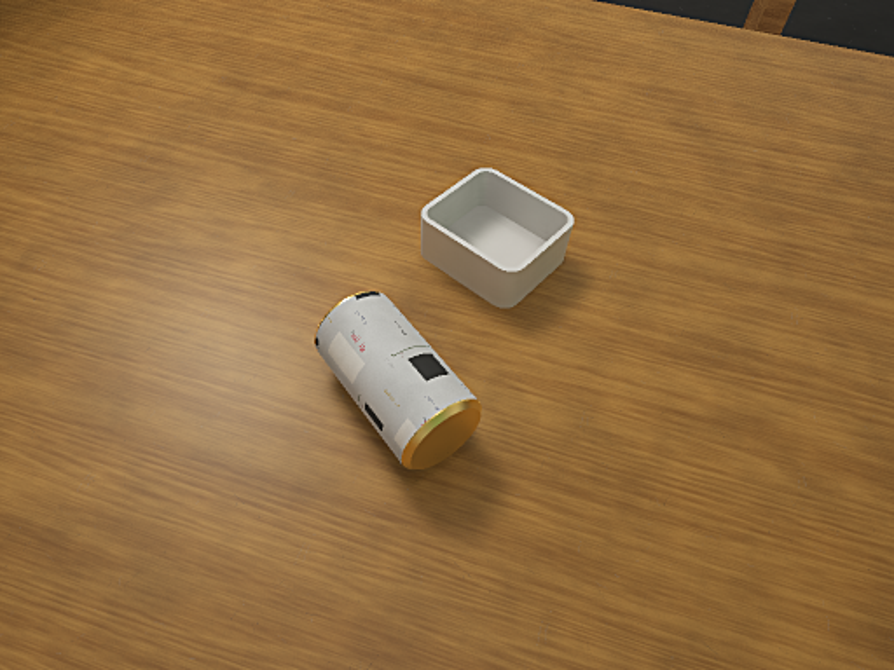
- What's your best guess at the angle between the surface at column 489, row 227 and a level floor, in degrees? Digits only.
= 0
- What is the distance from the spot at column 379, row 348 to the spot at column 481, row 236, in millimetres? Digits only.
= 203
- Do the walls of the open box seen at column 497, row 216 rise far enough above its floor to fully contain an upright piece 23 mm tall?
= Yes.
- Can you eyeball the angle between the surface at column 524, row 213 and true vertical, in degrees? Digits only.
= 0
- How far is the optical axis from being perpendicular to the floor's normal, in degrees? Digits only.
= 52
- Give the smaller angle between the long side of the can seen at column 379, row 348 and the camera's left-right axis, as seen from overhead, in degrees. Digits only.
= 54
